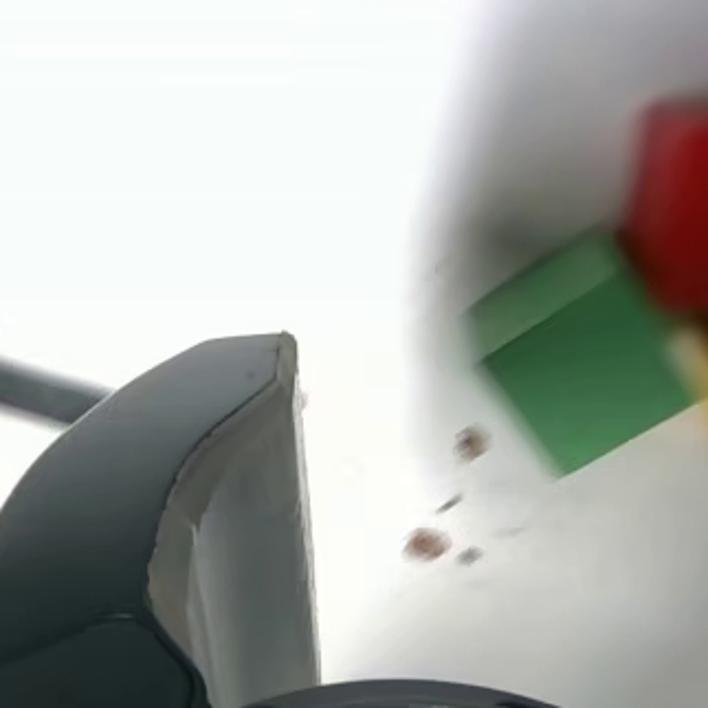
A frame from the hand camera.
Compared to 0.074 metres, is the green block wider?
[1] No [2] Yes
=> [1]
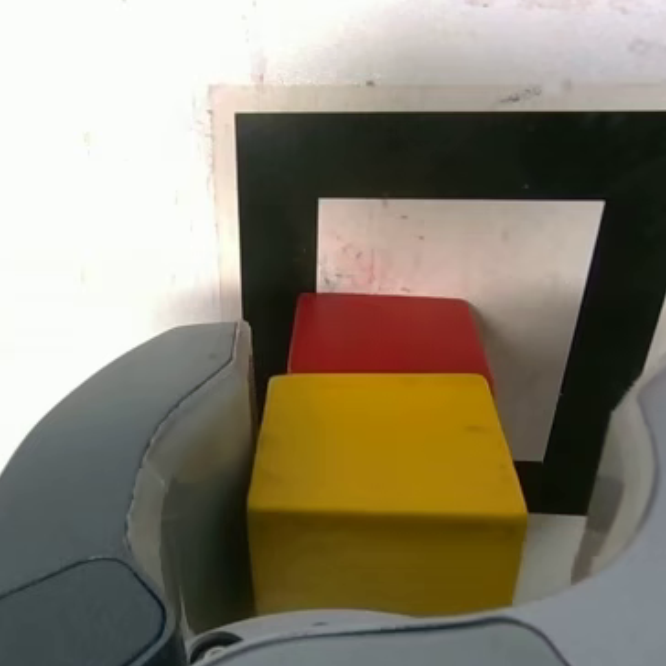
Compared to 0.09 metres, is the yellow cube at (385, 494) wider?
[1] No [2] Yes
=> [1]
